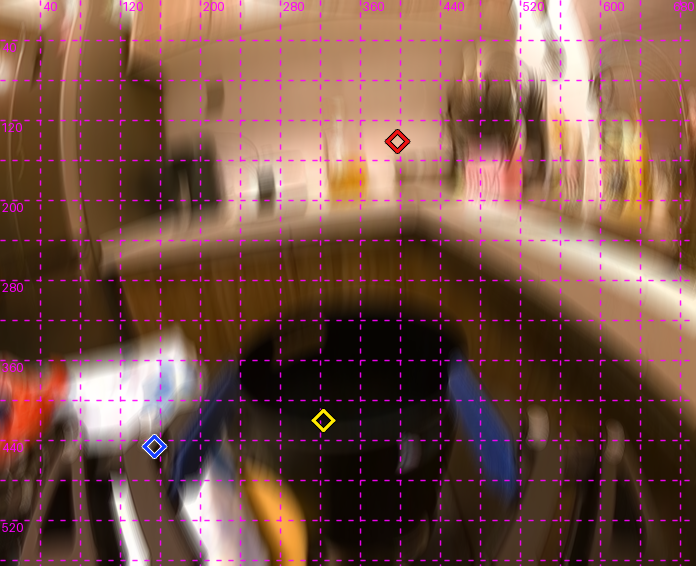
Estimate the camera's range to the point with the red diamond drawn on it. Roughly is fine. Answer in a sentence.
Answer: The point with the red diamond drawn on it has a depth from the camera of 123 cm.
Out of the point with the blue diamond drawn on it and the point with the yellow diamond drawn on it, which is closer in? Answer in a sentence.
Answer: Of the point with the yellow diamond drawn on it and the point with the blue diamond drawn on it, the one nearer the lens is the point with the blue diamond drawn on it.
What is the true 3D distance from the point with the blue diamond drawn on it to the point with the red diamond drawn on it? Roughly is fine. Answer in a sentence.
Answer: The 3D distance between the point with the blue diamond drawn on it and the point with the red diamond drawn on it comes to 136 cm.
